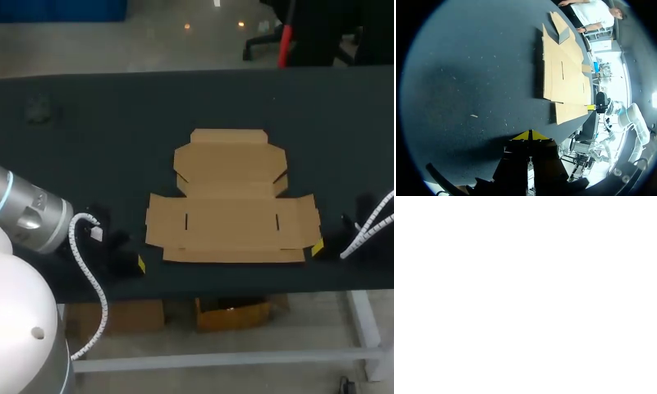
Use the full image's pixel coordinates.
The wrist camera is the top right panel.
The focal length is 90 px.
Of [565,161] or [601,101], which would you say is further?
[565,161]

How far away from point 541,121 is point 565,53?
0.192 metres

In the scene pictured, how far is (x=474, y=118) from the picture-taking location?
6.2 centimetres

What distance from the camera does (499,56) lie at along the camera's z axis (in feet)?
0.251

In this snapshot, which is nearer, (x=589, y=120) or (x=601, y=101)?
(x=601, y=101)

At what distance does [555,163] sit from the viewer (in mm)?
56

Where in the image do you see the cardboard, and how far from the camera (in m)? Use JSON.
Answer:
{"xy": [565, 78], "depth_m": 0.176}

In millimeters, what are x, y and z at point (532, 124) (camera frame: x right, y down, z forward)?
(3, 31, 108)

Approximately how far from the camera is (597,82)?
121.75 inches

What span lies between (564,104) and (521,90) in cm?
10.9

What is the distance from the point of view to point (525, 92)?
0.329 ft

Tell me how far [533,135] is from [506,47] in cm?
10.3

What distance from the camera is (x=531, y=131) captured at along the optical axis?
0.103 meters

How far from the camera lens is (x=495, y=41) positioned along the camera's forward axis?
7.1 cm

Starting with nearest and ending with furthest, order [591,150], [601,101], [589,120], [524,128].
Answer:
1. [524,128]
2. [601,101]
3. [589,120]
4. [591,150]

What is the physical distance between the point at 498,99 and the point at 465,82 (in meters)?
0.036

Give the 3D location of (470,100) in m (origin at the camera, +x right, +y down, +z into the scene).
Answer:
(-0.051, 0.000, 0.060)

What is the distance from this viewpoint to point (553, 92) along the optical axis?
140mm
